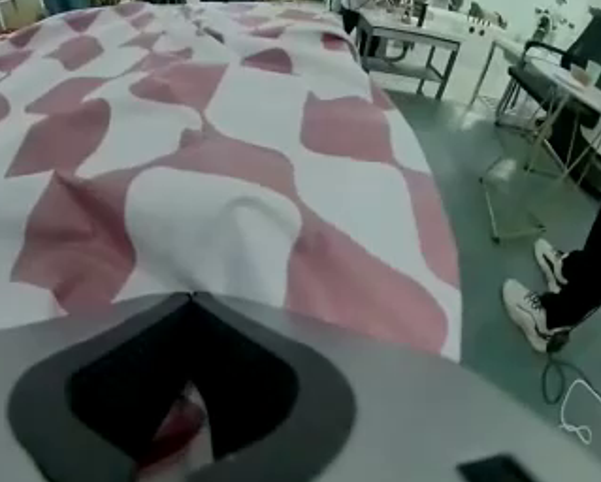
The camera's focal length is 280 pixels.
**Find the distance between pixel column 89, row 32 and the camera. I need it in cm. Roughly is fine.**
It's roughly 28 centimeters from the lens.

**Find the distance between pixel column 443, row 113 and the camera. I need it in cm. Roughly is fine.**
It's roughly 199 centimeters from the lens.

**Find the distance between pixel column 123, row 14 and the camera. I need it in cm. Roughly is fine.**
It's roughly 35 centimeters from the lens.

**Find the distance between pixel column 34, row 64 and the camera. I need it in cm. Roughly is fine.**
It's roughly 20 centimeters from the lens.

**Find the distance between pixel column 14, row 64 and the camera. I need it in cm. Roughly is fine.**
It's roughly 20 centimeters from the lens.

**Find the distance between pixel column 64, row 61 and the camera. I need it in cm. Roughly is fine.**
It's roughly 22 centimeters from the lens.

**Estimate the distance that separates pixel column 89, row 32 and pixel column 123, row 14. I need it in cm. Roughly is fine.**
My estimate is 12 centimeters.

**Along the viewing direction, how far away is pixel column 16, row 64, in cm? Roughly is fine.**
The depth is 20 centimeters.

